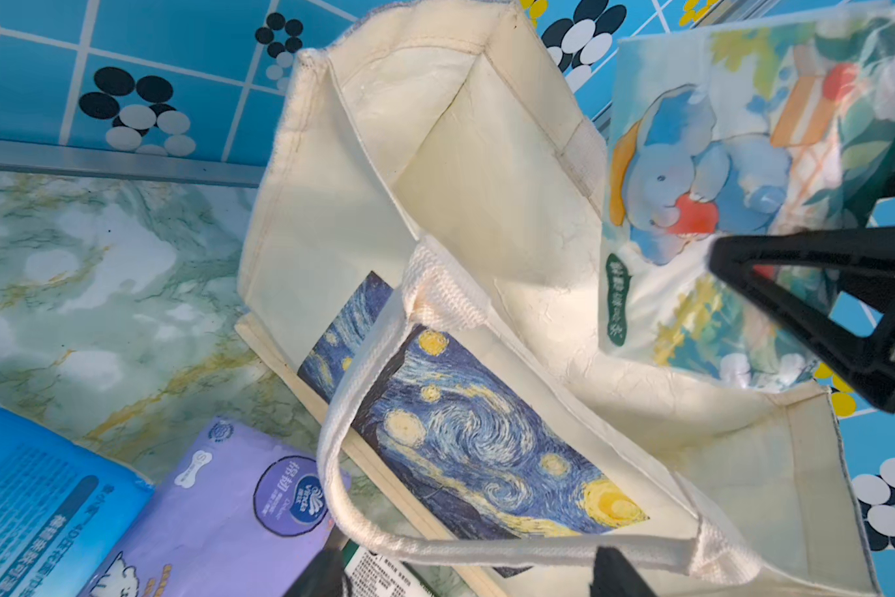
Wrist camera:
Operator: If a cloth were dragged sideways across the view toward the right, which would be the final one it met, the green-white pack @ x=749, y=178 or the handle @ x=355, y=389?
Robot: the green-white pack
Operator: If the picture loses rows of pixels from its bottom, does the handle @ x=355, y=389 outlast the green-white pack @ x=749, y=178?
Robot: no
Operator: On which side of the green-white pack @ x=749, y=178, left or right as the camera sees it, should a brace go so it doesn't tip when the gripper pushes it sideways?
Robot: right
